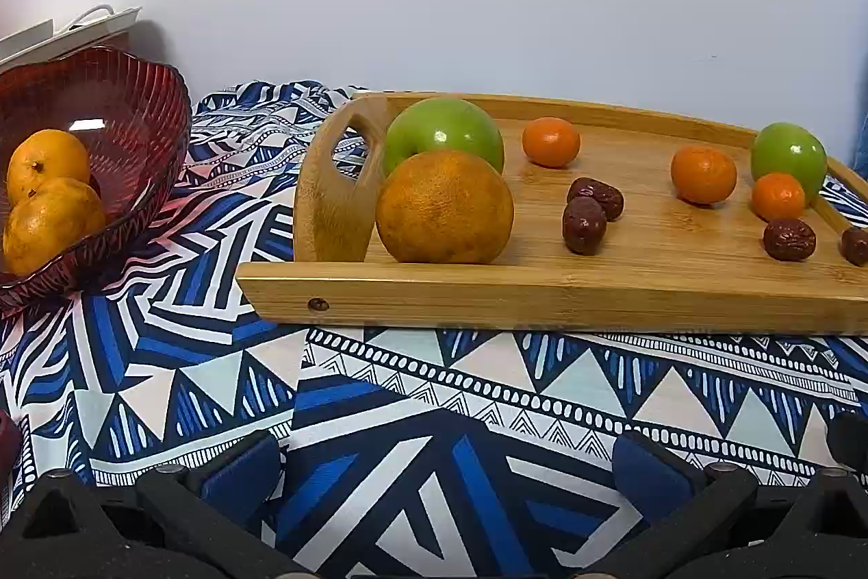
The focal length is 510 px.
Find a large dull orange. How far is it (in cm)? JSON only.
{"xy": [445, 205], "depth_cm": 16.9}
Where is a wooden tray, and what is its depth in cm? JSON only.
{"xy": [716, 254], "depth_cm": 23.0}
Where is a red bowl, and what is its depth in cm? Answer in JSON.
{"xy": [126, 109], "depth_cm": 27.9}
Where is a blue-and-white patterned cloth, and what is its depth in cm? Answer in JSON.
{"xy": [442, 452], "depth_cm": 15.5}
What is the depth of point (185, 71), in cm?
52.1
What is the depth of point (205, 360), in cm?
18.3
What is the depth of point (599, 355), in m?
0.19
